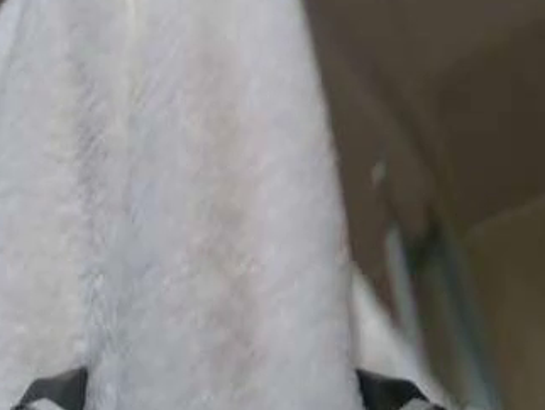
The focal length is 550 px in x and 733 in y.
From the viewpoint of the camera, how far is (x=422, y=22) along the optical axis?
914 millimetres

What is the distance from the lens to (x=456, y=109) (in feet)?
3.25

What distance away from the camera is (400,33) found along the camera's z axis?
92.1 centimetres

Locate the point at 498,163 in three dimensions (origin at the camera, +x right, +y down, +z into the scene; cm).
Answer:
(39.7, -5.6, 104.8)

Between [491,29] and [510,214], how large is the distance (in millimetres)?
299

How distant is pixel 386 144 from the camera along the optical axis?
57.7cm

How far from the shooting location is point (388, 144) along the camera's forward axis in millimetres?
579

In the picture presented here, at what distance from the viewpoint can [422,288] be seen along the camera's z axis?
554 mm

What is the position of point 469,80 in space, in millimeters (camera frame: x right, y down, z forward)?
(321, -155, 966)

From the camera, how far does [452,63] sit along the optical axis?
95.1cm

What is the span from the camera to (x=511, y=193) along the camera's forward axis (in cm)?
108.3

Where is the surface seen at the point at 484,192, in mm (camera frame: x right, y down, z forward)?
(385, -18, 1079)

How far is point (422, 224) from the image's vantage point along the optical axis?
61.9 cm
